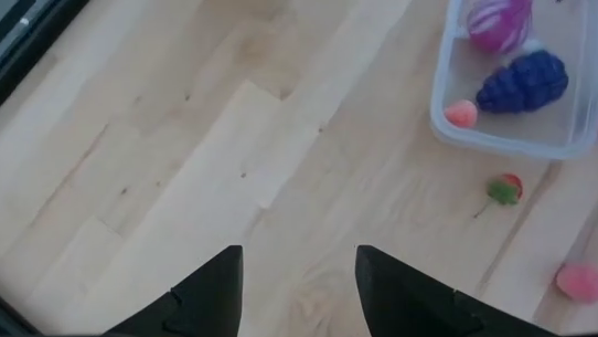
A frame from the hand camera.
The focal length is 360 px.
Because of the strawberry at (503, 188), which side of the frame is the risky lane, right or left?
right

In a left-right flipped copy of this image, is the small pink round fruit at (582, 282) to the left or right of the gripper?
left

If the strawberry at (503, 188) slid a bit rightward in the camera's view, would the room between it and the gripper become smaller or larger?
larger

